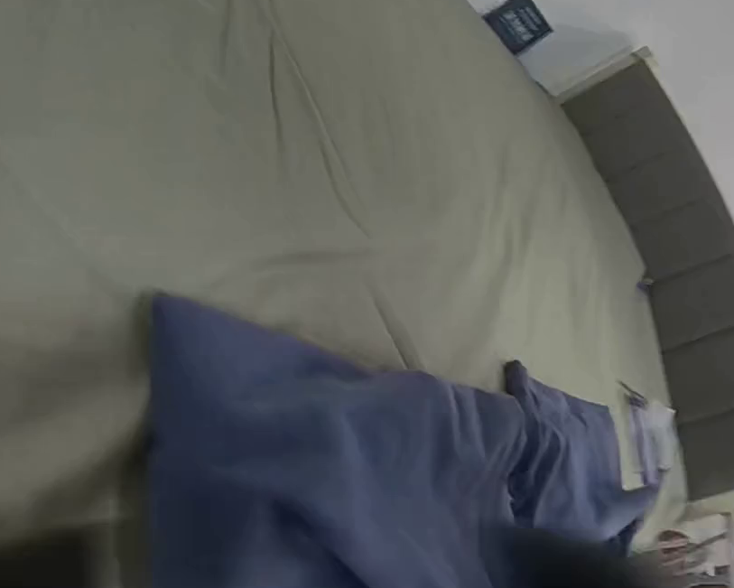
From where the picture was taken, the spot at pixel (170,338) is about 16.6 centimetres away.
The estimated depth of the spot at pixel (698,435) from the camera is 91.4 centimetres.
The range offset of the spot at pixel (728,348) beyond the spot at pixel (116,536) is 80.1 centimetres.
Between the spot at pixel (558,297) and the spot at pixel (720,71), the one closer to the camera is the spot at pixel (558,297).
Between the spot at pixel (558,297) and the spot at pixel (720,71), the distance is 145.9 centimetres.
The segment joining the spot at pixel (170,338) and the spot at pixel (511,16) has a length of 136.6 centimetres.
The direct distance between the spot at pixel (116,536) and the spot at pixel (698,435) works out to 112.0 centimetres.
The estimated depth of the spot at pixel (511,16) from the camera is 121.2 centimetres.
